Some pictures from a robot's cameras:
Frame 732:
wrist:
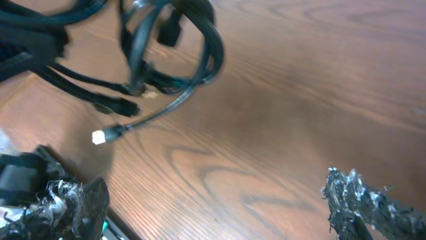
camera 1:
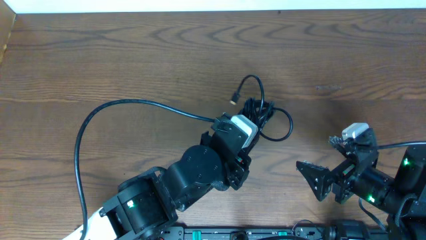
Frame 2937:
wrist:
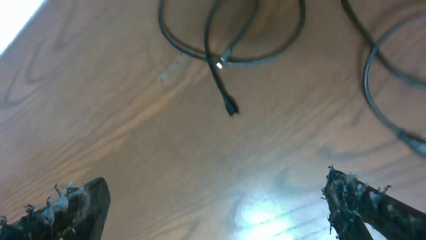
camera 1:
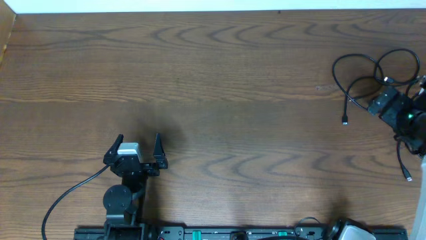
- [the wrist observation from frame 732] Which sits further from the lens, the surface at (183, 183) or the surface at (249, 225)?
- The surface at (183, 183).
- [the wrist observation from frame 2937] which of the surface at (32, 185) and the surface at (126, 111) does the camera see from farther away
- The surface at (32, 185).
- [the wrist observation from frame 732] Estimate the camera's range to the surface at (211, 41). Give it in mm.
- 170 mm.
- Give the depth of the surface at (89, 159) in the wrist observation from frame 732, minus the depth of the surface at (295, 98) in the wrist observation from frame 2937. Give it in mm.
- 228 mm.
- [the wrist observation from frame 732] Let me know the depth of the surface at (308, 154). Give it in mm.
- 377 mm.
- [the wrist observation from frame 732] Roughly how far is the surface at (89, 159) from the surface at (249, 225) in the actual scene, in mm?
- 408 mm.
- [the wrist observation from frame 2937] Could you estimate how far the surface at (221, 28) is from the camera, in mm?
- 332 mm.
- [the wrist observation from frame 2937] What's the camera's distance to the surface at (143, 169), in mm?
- 373 mm.
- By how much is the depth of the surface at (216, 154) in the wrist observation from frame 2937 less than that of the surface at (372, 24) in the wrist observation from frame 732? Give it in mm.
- 134 mm.
